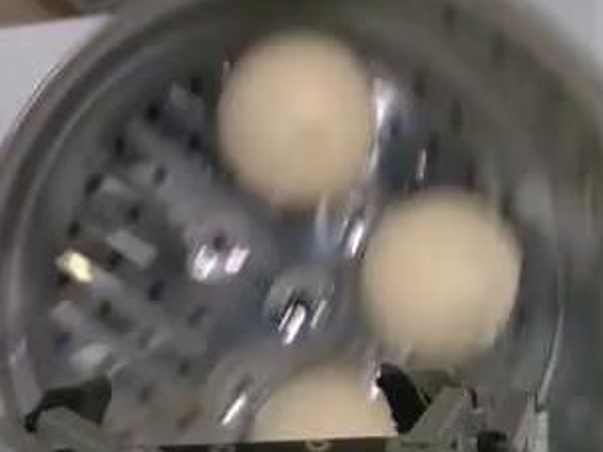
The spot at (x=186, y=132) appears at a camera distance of 0.318m.
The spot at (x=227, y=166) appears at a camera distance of 0.323m.
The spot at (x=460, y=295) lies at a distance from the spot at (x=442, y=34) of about 0.125m.
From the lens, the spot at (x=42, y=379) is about 0.307m away.
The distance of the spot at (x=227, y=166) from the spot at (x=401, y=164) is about 0.089m.
